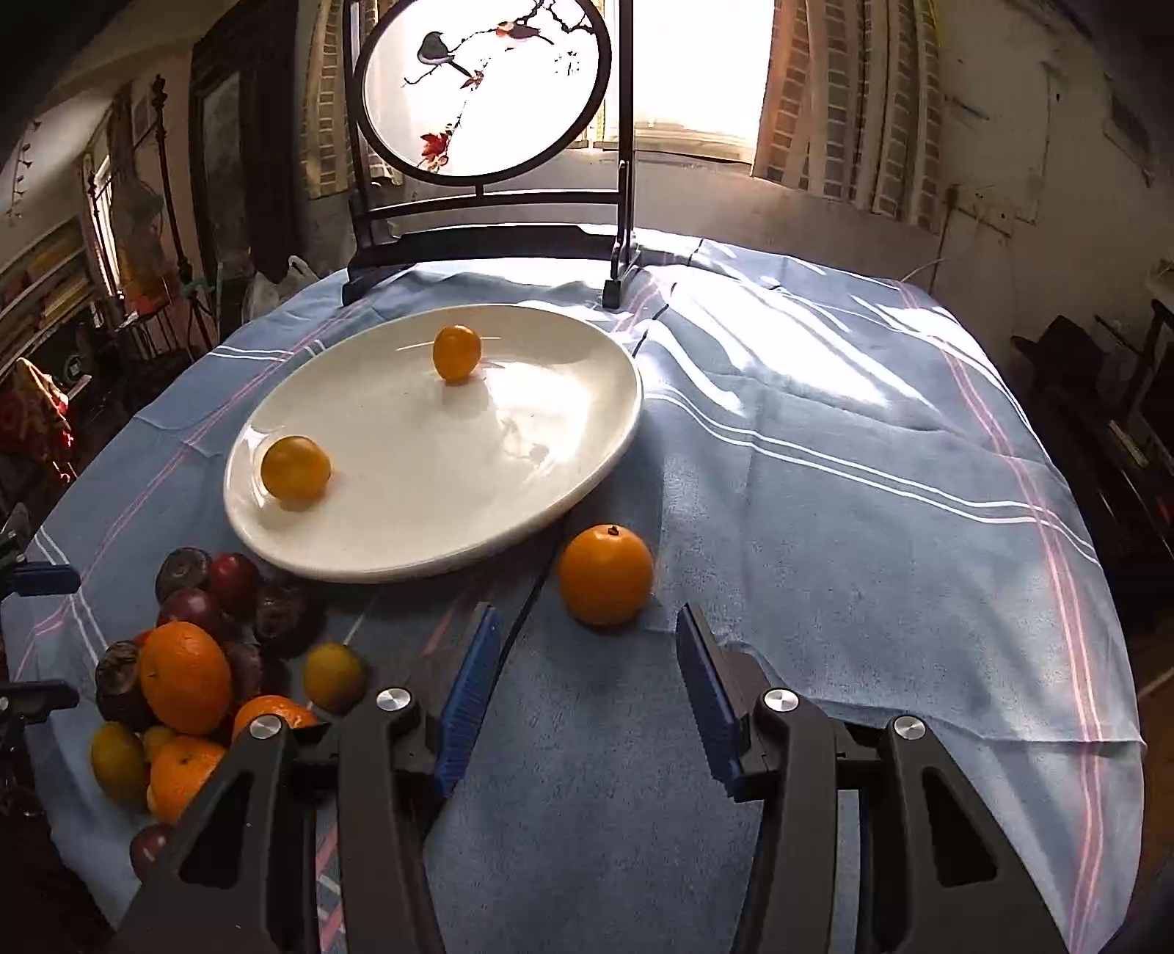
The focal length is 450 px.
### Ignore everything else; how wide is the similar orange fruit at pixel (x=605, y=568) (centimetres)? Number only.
3.5

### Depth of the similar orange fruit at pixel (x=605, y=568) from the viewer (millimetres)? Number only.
161

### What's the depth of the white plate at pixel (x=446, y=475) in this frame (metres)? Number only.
0.235

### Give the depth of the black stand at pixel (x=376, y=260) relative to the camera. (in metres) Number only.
0.491

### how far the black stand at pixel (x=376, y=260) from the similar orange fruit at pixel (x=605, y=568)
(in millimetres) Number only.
558

